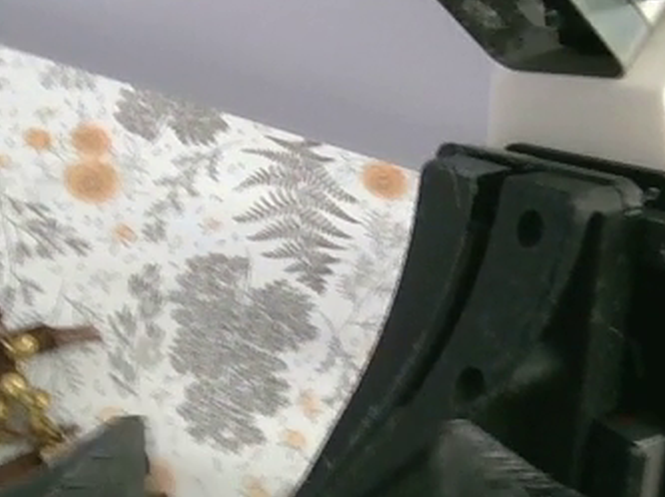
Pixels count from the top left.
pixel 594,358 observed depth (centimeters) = 15.5
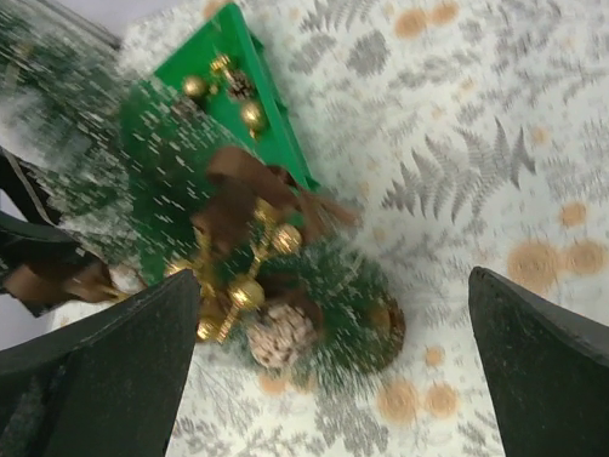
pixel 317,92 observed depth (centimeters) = 59.6
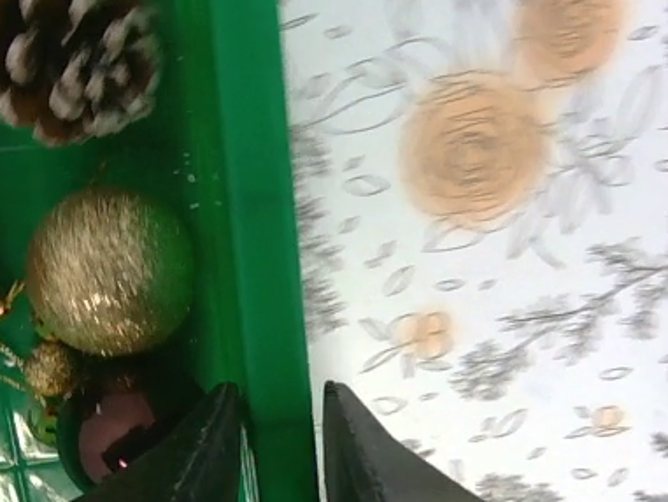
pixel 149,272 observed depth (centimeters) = 14.1
